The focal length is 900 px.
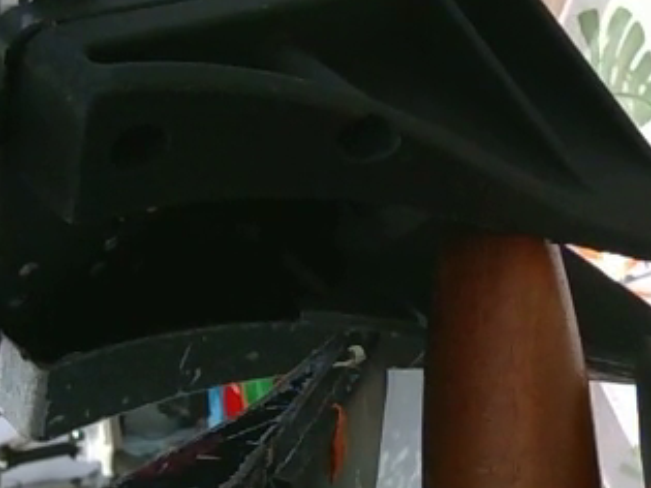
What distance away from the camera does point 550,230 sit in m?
0.146

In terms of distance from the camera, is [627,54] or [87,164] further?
[627,54]

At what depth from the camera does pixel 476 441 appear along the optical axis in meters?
0.116

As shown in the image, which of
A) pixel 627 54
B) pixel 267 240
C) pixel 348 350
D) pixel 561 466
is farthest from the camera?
pixel 627 54

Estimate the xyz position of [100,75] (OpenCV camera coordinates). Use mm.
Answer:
(-26, -20, 116)

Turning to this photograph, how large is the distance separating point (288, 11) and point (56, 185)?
42 mm

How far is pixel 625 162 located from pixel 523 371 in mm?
58

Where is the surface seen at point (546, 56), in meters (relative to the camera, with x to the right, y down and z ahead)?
(0.043, -0.036, 0.169)

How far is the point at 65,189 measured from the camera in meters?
0.121

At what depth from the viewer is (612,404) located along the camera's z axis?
0.418 metres

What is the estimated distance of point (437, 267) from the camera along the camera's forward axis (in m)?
0.153

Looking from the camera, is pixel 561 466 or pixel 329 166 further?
pixel 329 166

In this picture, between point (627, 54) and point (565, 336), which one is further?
point (627, 54)

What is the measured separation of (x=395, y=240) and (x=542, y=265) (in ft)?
0.112

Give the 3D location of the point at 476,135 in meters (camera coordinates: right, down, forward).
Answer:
(0.026, -0.019, 0.151)

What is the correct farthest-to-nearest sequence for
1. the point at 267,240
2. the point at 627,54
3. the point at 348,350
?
the point at 627,54 > the point at 267,240 > the point at 348,350

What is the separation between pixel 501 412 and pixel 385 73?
65 millimetres

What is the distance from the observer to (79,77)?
11.5cm

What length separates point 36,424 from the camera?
0.153 m

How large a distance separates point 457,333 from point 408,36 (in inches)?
2.19

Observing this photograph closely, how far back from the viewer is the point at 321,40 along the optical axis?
5.71 inches

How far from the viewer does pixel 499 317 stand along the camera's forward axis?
0.132 meters
